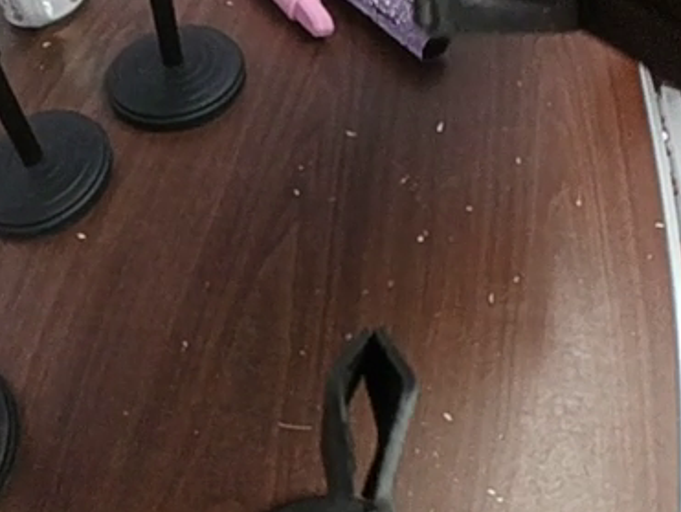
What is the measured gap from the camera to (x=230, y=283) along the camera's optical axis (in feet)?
1.26

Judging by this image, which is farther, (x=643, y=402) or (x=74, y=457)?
(x=643, y=402)

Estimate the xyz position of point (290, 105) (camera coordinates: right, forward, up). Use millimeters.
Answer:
(-38, 465, 115)

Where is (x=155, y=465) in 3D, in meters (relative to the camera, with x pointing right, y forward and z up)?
(-0.105, 0.324, -0.116)

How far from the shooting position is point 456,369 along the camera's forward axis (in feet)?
1.18

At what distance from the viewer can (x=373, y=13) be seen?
50.3 centimetres

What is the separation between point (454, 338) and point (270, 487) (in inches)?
5.57

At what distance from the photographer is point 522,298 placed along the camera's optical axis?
0.39 m

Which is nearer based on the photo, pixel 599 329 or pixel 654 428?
pixel 654 428

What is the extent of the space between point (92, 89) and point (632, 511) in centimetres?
49.9

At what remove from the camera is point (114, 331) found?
364 millimetres

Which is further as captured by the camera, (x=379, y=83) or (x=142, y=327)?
(x=379, y=83)

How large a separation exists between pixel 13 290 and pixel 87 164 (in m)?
0.10

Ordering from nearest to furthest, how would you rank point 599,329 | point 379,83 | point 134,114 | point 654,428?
1. point 654,428
2. point 599,329
3. point 134,114
4. point 379,83

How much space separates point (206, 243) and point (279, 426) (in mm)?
132

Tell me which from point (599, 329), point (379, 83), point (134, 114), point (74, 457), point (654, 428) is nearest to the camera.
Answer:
point (74, 457)

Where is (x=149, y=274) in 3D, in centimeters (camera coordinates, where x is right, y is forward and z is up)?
(-12.3, 38.5, -1.1)

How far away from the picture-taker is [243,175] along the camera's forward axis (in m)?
0.43

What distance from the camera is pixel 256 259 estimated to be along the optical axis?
0.39 meters

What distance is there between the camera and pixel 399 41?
19.61 inches

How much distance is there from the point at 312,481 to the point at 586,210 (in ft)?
0.89

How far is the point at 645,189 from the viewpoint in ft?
1.45
